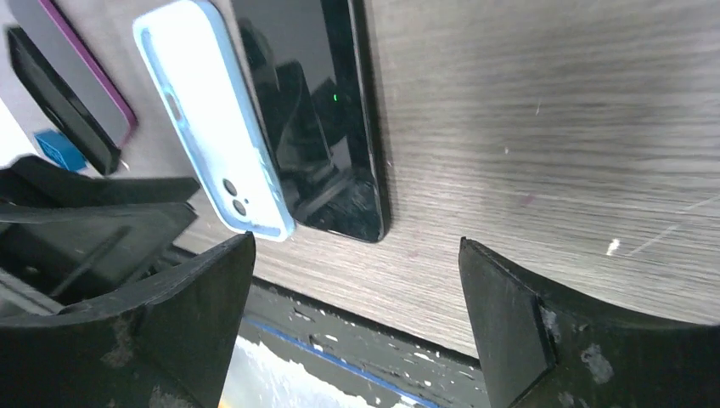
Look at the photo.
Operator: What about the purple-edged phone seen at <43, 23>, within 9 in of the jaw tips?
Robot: No
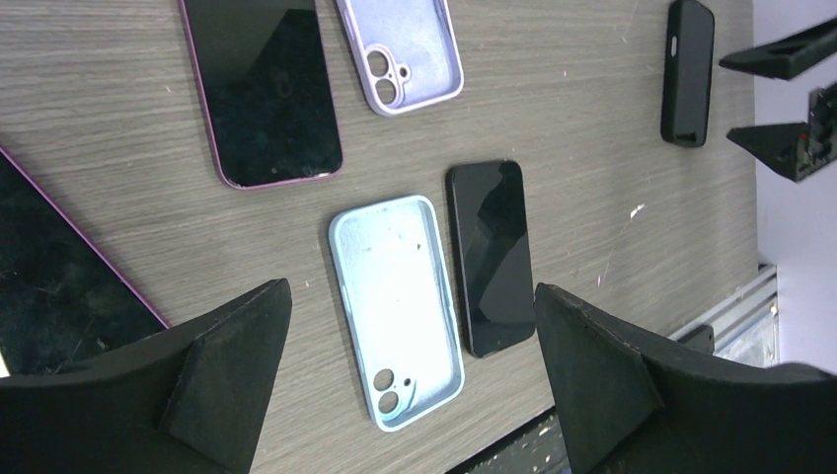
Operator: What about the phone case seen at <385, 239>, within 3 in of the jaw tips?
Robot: No
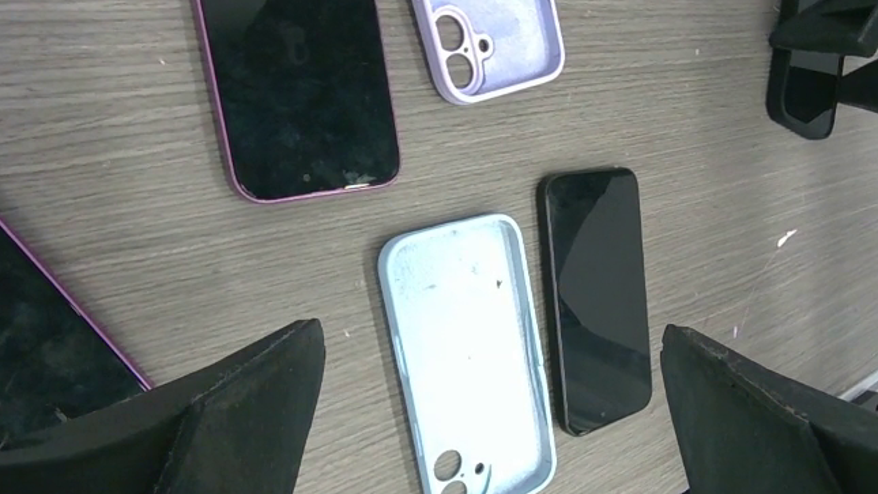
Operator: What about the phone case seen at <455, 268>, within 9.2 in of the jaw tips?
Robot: Yes
